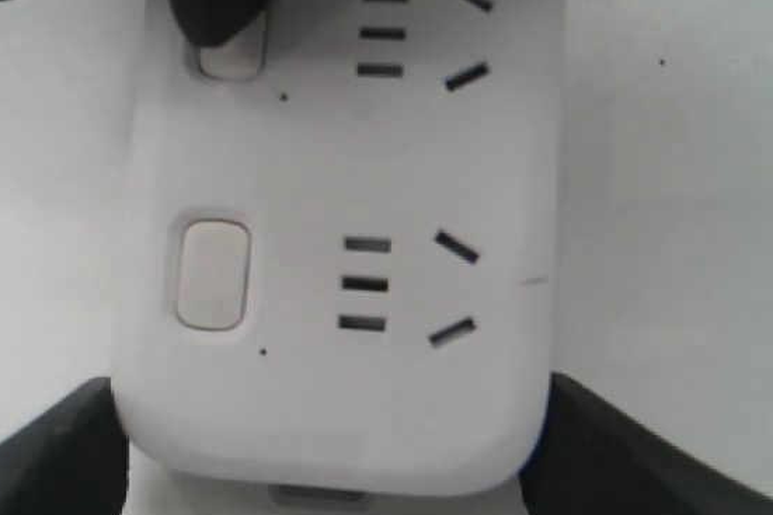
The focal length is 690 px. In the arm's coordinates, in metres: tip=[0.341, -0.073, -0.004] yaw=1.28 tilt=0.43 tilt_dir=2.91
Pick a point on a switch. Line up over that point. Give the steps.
Switch: at (216, 244)
Where the gripper would land: (331, 453)
Error right in the picture ≈ -0.019 m
Error up in the picture ≈ 0.035 m
Picture right, in the arm's axes = (cos(yaw), sin(yaw)) = (cos(1.28), sin(1.28)) = (0.287, 0.958)
Picture up, in the arm's axes = (-sin(yaw), cos(yaw)) = (-0.958, 0.287)
Move = error right * picture right + error up * picture up = -0.019 * (0.287, 0.958) + 0.035 * (-0.958, 0.287) = (-0.039, -0.008) m
New position = tip + move = (0.341, -0.073) + (-0.039, -0.008) = (0.302, -0.081) m
Distance to move = sqrt((-0.039)^2 + (-0.008)^2) = 0.040 m
Lined up before the move (within 0.02 m)? 0.040 >= 0.02, so no
